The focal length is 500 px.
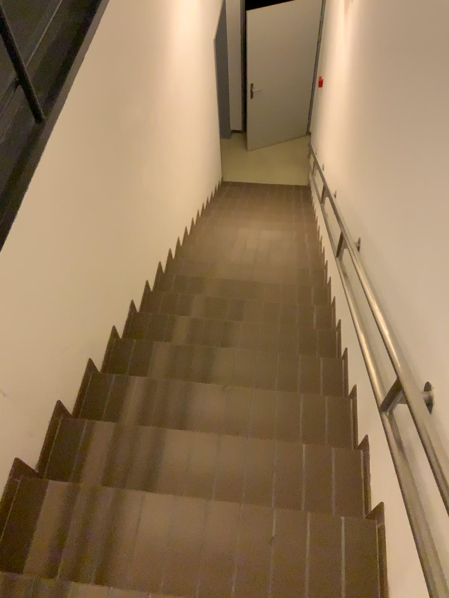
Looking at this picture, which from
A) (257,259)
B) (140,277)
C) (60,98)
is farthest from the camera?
(257,259)

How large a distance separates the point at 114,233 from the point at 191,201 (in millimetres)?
2191

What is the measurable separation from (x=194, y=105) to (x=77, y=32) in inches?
103

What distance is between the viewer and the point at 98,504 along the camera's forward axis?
5.24ft

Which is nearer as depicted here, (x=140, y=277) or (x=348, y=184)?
(x=348, y=184)

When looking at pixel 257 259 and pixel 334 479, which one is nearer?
pixel 334 479

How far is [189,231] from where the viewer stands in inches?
175

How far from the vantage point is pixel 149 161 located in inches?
120

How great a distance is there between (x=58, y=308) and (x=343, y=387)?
50.2 inches

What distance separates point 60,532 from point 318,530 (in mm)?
799

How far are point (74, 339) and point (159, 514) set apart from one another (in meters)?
0.81

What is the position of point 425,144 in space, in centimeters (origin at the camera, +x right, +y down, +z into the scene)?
(56, -41, 139)

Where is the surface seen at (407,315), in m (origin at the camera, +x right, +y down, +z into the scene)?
(0.53, 0.06, 1.43)

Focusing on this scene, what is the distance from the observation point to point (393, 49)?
1853 millimetres

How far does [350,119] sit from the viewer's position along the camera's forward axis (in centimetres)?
297

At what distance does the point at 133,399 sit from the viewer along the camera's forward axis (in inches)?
86.2

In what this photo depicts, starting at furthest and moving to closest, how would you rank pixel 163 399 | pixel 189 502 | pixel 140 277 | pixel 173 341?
pixel 140 277 → pixel 173 341 → pixel 163 399 → pixel 189 502

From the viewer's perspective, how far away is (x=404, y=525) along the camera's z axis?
1.34 meters

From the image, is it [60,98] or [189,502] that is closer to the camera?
[189,502]

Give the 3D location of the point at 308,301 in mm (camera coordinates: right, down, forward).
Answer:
(538, 53, 3160)

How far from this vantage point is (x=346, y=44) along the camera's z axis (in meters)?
3.35

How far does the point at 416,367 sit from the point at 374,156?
3.67 ft

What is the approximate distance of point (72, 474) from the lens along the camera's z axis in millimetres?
1804
